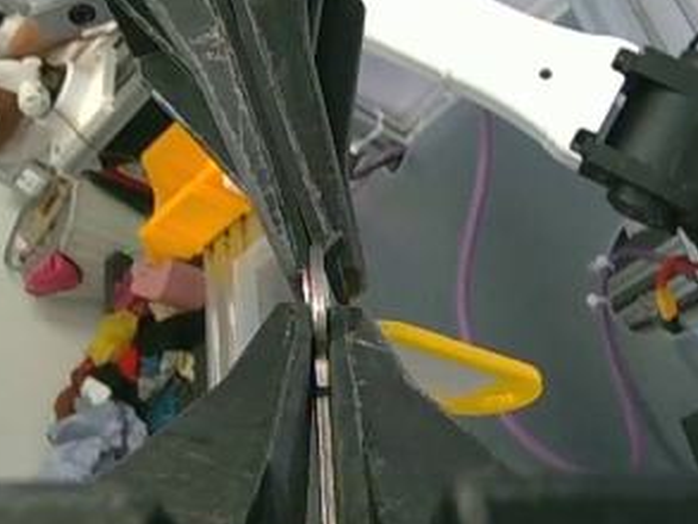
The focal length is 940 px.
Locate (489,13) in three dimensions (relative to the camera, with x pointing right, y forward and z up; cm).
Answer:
(7.5, 49.6, 13.3)

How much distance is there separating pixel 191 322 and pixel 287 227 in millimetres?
2507

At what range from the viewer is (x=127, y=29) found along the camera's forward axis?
197 millimetres

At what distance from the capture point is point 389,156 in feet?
2.799

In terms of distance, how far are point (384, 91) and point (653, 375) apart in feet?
1.241

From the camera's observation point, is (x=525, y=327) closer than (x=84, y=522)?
No

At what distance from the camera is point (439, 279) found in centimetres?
76.4

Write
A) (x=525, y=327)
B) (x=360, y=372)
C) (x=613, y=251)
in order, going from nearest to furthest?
(x=360, y=372) → (x=613, y=251) → (x=525, y=327)

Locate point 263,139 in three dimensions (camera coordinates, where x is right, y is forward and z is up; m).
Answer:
(-0.014, 0.152, 0.020)

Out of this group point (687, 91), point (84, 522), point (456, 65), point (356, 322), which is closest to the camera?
point (84, 522)

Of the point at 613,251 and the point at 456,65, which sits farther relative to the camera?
the point at 613,251

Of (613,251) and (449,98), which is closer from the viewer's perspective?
(613,251)

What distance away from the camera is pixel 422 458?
0.087 meters

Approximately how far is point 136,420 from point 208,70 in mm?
2409

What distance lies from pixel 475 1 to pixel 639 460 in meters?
0.290

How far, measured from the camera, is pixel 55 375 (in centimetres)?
267.4

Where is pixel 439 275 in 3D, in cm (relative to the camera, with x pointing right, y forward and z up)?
(7.3, 76.6, -1.0)

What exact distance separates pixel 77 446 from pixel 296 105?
2.408m

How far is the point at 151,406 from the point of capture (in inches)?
99.55

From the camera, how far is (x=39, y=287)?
8.909 ft

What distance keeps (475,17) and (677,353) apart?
241 mm

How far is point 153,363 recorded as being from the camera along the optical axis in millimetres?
2570

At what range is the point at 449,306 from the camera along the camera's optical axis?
74.4cm
